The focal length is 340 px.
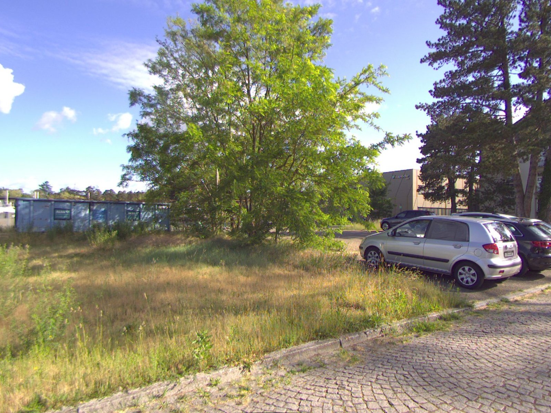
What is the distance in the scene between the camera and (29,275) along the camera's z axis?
25.1 ft

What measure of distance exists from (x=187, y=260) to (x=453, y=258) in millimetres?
6547

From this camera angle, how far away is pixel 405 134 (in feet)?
37.2

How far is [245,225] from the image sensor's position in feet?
36.8

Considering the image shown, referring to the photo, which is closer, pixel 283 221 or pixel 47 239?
pixel 283 221

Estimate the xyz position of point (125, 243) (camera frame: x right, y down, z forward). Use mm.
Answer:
(-5519, 1299, 12484)

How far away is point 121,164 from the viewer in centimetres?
1605

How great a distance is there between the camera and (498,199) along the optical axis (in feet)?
152

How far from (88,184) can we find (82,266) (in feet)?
32.4

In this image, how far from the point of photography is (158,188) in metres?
13.6

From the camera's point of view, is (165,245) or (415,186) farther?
(415,186)

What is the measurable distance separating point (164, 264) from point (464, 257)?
698 centimetres

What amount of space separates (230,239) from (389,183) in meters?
61.4

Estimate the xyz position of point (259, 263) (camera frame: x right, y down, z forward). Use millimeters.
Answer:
(-426, 1446, 8907)

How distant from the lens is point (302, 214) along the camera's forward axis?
896 centimetres

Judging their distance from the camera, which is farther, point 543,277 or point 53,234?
point 53,234

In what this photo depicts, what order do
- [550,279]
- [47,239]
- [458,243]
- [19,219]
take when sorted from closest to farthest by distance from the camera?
[458,243], [550,279], [47,239], [19,219]

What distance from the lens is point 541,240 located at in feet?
28.3

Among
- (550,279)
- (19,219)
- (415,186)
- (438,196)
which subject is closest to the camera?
(550,279)

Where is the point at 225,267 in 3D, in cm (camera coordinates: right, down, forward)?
(-126, 147, 853)

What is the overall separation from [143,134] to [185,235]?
4127 millimetres

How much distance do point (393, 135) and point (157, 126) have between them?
938cm

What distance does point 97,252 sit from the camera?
34.4 feet
